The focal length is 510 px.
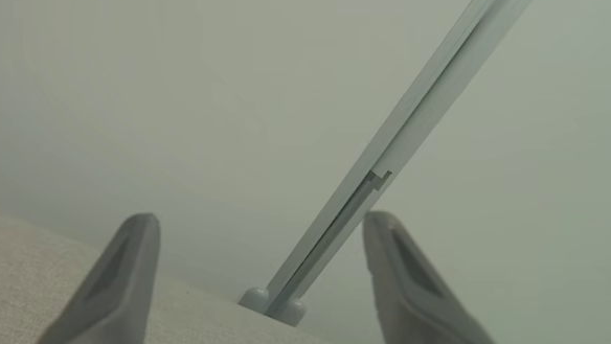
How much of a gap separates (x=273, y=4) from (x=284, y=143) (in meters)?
0.19

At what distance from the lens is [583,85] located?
32.09 inches

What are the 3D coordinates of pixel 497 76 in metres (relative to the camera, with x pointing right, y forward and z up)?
(0.281, 0.778, 0.139)

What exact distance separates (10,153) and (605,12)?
2.791 ft

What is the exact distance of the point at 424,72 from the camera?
74.6 centimetres

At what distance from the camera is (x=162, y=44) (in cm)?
63.7

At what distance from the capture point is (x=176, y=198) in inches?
28.45

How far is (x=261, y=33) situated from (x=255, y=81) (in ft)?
0.20

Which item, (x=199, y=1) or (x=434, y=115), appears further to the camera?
(x=434, y=115)

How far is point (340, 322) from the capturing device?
2.974 ft

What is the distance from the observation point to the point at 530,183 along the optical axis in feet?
2.85

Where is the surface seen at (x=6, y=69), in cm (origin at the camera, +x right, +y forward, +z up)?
(-36.0, 59.7, 12.4)

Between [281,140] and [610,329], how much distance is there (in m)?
0.82

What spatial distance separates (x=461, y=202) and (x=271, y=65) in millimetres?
391

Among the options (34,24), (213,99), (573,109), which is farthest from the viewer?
(573,109)

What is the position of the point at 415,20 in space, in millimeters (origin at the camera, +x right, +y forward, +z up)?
(148, 711, 204)

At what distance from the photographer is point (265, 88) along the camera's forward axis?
69.4 cm

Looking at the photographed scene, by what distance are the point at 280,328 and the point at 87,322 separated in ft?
1.49

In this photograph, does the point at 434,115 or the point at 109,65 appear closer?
the point at 109,65

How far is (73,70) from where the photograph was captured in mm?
619

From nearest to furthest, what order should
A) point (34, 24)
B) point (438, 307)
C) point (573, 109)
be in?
1. point (438, 307)
2. point (34, 24)
3. point (573, 109)

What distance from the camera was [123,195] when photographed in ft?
2.30

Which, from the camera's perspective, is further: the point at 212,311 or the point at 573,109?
the point at 573,109
